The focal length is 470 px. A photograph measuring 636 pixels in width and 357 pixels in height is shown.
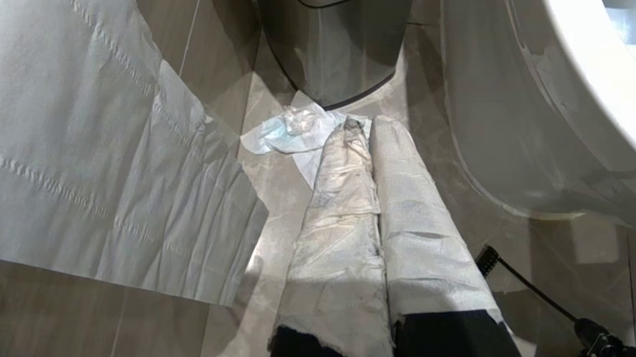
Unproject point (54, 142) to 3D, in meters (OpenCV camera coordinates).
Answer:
(-0.081, -0.011, 0.142)

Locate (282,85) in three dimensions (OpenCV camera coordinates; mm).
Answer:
(-63, -162, 805)

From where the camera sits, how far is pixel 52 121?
14.0 cm

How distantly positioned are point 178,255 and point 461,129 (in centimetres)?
57.4

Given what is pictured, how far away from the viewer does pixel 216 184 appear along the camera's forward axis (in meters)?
0.315

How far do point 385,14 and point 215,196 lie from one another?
377mm

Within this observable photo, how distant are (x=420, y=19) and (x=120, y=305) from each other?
70.2 cm

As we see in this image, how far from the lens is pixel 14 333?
0.940 feet

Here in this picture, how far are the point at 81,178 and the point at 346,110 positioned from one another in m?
0.654

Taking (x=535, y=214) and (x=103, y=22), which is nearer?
(x=103, y=22)

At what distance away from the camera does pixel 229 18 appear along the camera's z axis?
2.118 ft

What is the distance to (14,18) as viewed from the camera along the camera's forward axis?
0.400 feet

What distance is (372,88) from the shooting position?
787 mm

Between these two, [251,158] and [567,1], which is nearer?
[567,1]

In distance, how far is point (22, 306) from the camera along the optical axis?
0.291m

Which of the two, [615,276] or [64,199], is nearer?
[64,199]

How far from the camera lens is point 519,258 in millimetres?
700
